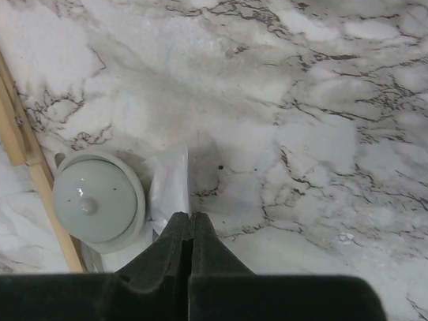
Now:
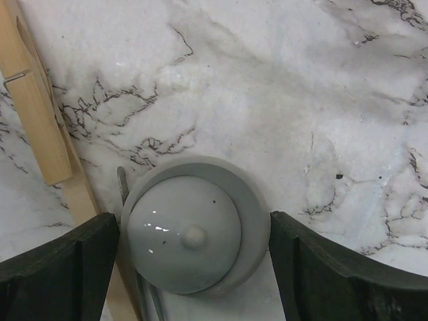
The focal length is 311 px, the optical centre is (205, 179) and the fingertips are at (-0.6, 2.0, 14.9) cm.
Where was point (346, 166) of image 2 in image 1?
[226, 158]
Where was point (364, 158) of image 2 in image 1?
[241, 153]
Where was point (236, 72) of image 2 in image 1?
[137, 81]
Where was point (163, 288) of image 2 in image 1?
[78, 237]
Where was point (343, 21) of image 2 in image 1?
[218, 36]
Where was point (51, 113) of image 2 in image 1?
[12, 117]
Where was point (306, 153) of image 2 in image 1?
[194, 147]
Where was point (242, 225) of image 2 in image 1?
[136, 198]
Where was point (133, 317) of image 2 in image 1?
[75, 255]
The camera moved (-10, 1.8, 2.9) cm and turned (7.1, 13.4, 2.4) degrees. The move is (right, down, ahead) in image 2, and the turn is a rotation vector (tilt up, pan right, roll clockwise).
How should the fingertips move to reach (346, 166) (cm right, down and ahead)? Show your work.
Match in image 1: (226, 158)
Lens distortion: small
Corrected for the turn = (226, 158) rotated by (-7.1, -13.4, -2.4) degrees = (153, 197)
Parallax in x = 153 - 346 = -193 px
Pixels from centre = 153 - 205 = -52 px
Depth = (focal length · move right - pixels from centre · move ahead) / parallax = (311 · (-10) - (-52) · 2.9) / (-193) = (-3110 - (-150.8)) / (-193) = -2959.2 / (-193) = 15.3 cm
Right of the camera = (x - centre x) · depth / focal length = (346 - 205) · 15.3 / 311 = 6.9 cm
Down from the camera = (y - centre y) · depth / focal length = (166 - 179) · 15.3 / 311 = -0.6 cm
Offset = (right, down, depth) - fingertips = (6.9, -0.6, 15.3) - (-0.6, 2.0, 14.9) = (7.5, -2.6, 0.4) cm
Between the fingers? no
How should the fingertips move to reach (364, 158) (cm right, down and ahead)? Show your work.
Match in image 1: (241, 153)
Lens distortion: small
Corrected for the turn = (241, 153) rotated by (-7.1, -13.4, -2.4) degrees = (168, 192)
Parallax in x = 168 - 364 = -196 px
Pixels from centre = 168 - 205 = -37 px
Depth = (focal length · move right - pixels from centre · move ahead) / parallax = (311 · (-10) - (-37) · 2.9) / (-196) = (-3110 - (-107.3)) / (-196) = -3002.7 / (-196) = 15.3 cm
Right of the camera = (x - centre x) · depth / focal length = (364 - 205) · 15.3 / 311 = 7.8 cm
Down from the camera = (y - centre y) · depth / focal length = (158 - 179) · 15.3 / 311 = -1.0 cm
Offset = (right, down, depth) - fingertips = (7.8, -1.0, 15.3) - (-0.6, 2.0, 14.9) = (8.4, -3.0, 0.4) cm
Between the fingers? no
